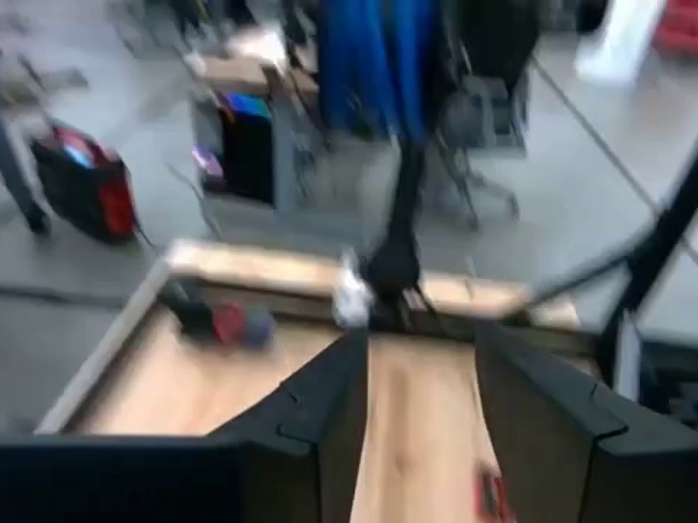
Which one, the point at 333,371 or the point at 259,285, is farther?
the point at 259,285

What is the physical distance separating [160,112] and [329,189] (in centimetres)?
163.9

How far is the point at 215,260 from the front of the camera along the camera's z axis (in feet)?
2.906

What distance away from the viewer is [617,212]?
9.341ft

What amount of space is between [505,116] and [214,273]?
1.932 m

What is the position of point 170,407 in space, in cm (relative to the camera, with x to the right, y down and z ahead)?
(-23.4, 19.3, 63.4)

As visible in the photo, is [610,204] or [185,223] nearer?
[185,223]

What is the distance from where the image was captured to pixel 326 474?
62 millimetres

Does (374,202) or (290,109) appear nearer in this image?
(290,109)

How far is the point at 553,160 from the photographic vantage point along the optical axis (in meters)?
3.433

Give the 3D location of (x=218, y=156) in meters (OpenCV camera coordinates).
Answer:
(-0.681, -0.555, 2.532)

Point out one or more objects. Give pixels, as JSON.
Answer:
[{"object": "coil", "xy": [375, 66]}]

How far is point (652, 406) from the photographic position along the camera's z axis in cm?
77.0

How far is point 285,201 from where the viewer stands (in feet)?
8.145

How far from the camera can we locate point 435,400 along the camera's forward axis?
2.198 feet

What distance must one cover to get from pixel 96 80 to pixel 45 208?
6.936 feet

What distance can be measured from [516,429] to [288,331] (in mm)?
693

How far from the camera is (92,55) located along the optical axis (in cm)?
452.3
